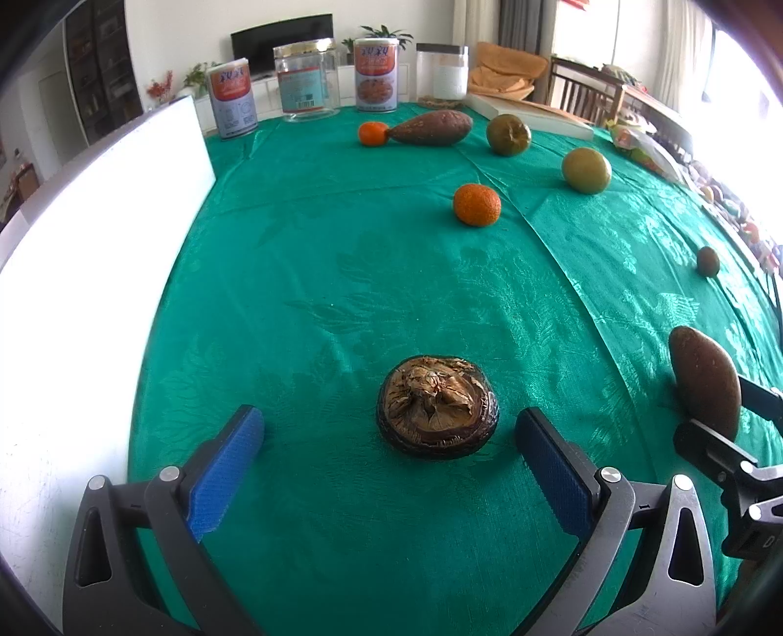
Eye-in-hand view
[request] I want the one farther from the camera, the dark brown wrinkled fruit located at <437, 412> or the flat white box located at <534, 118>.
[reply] The flat white box
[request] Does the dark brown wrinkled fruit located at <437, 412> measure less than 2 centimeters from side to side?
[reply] No
